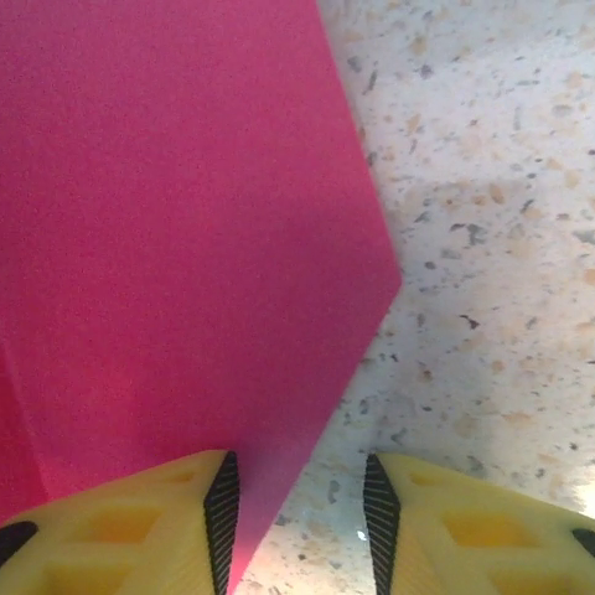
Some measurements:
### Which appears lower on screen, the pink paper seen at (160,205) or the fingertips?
the fingertips

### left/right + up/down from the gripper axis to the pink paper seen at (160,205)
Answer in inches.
left: 1.1 inches and up: 1.8 inches

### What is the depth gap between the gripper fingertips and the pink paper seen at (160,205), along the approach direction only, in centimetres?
2.6 centimetres

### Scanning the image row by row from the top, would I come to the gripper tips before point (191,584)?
yes

